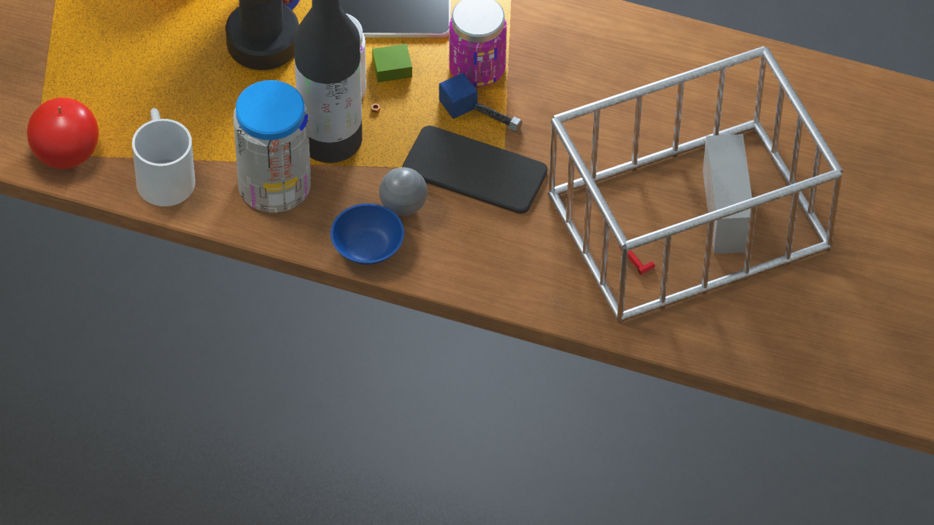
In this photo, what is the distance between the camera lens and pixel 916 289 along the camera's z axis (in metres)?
4.191

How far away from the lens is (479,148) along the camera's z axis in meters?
4.296

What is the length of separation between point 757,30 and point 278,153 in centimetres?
125.2

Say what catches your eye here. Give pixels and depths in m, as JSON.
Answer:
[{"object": "block", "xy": [392, 63], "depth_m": 4.355}, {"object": "ball", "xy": [403, 191], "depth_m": 4.204}]

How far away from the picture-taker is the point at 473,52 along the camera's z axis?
4.300 meters

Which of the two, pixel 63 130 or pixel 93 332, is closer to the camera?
pixel 63 130

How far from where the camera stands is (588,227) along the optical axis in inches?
163.81

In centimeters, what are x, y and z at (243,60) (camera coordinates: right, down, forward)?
(-26.9, -24.3, 436.3)

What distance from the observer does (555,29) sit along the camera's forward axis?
4.414 meters

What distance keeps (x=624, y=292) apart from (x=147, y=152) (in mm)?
597

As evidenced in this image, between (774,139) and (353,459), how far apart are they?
0.826 m

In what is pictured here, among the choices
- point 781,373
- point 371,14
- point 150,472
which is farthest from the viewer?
point 150,472

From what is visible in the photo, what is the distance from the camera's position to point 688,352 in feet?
13.571

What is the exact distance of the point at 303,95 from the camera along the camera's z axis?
13.801ft

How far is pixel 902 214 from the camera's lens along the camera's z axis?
425.4 cm

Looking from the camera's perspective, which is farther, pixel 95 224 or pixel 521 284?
pixel 95 224

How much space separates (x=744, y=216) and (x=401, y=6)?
0.541 m

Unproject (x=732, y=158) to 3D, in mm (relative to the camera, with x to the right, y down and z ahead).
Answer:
(309, -121, 4214)
